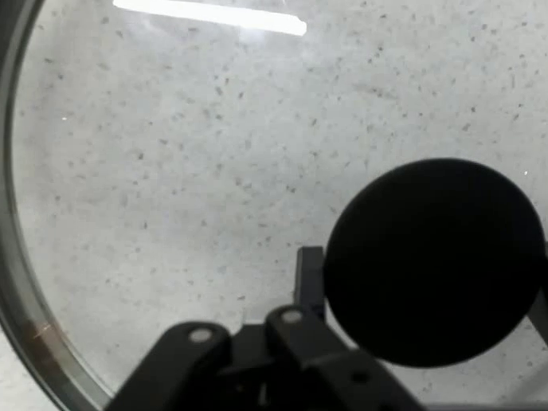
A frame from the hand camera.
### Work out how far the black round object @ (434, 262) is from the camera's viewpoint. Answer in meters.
~0.151 meters

